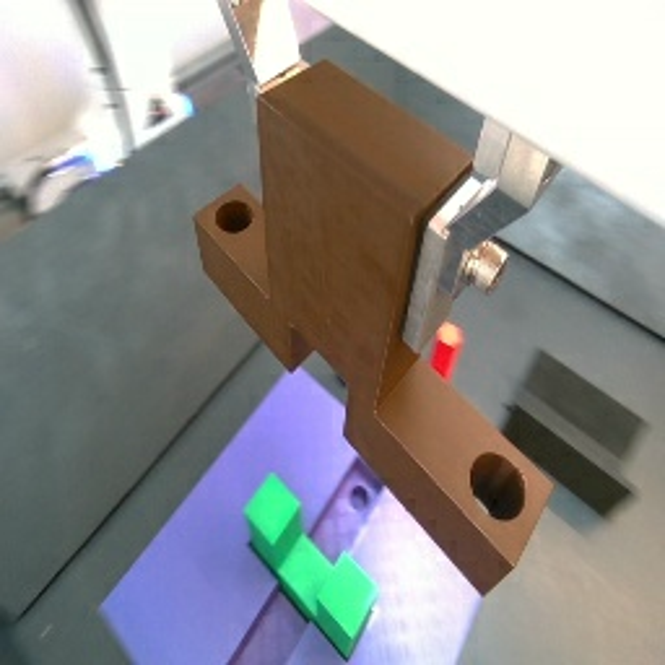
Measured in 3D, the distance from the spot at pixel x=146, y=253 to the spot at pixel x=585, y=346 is 532mm.
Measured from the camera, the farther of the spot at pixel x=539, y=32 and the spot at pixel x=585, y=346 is the spot at pixel x=585, y=346.
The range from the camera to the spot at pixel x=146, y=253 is 419mm.
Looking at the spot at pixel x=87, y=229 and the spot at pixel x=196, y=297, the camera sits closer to the spot at pixel x=87, y=229.
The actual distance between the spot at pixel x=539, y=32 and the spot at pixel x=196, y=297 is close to 428mm.
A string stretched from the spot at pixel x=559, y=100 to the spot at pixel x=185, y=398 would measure 430mm.
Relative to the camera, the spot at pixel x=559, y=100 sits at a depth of 63mm.
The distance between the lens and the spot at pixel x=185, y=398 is 442mm.
